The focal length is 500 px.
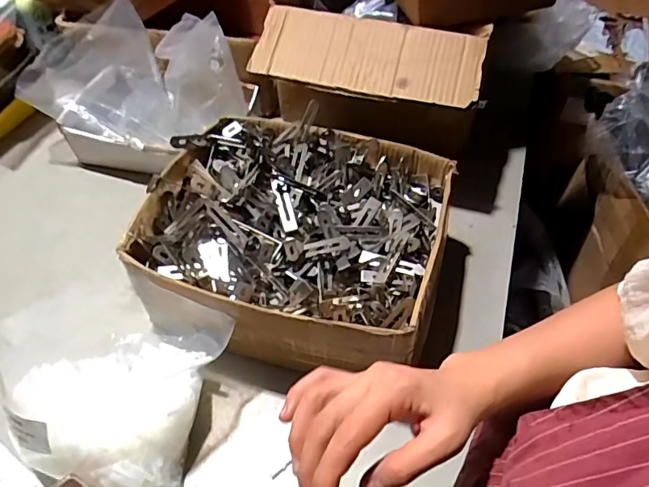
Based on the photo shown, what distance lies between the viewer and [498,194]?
74.9 centimetres

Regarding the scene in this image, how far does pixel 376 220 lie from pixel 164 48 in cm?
39.5

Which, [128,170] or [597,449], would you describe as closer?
[597,449]

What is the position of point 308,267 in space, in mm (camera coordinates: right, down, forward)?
(-16, 29, 562)

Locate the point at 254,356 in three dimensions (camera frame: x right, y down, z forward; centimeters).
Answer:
(-7.6, 12.7, 55.9)

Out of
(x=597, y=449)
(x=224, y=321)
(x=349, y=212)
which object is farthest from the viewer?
(x=349, y=212)

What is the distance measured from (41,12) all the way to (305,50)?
0.49 meters

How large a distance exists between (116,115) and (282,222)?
35.7cm

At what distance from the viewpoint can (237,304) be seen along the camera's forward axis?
0.47 metres

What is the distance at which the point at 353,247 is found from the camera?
0.58 m

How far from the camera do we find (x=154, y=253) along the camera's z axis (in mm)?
531

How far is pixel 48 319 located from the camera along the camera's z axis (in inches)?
23.70

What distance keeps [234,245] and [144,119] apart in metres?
0.32

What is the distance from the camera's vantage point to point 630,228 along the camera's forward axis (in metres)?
0.80

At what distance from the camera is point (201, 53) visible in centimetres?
72.5

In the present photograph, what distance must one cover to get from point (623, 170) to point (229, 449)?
0.76 m

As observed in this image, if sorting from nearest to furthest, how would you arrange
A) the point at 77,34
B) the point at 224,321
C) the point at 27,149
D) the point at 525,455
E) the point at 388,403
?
the point at 525,455 < the point at 388,403 < the point at 224,321 < the point at 77,34 < the point at 27,149

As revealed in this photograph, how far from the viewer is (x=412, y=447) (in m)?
0.31

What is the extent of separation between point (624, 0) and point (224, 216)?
147.9 centimetres

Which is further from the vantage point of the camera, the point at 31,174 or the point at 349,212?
the point at 31,174

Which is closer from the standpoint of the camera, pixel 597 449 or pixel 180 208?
pixel 597 449

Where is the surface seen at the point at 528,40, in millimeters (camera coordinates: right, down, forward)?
(393, -384, 961)

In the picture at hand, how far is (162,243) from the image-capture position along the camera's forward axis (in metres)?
0.54
